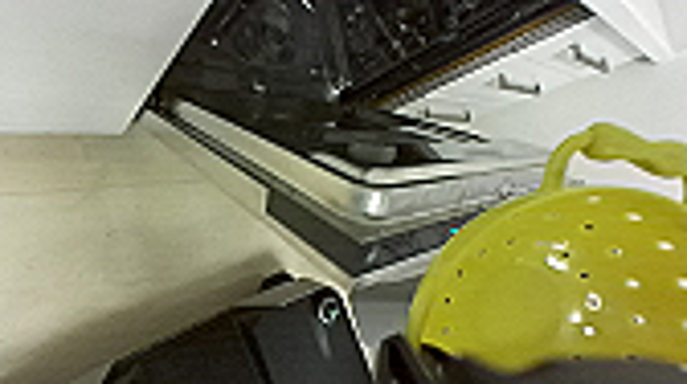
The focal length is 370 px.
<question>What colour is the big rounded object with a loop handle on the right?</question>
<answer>It is a yellowish green.</answer>
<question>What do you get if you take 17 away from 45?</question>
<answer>Taking 17 away from 45 leaves 28.</answer>
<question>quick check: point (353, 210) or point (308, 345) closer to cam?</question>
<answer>The closer one is point (353, 210).</answer>
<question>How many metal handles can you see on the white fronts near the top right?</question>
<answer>There are three handles.</answer>
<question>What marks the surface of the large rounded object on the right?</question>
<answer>It is dotted with small round holes.</answer>
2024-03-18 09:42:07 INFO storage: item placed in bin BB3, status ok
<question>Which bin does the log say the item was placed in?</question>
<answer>Bin BB3</answer>
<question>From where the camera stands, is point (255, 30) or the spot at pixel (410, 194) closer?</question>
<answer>The spot at pixel (410, 194), it seems.</answer>
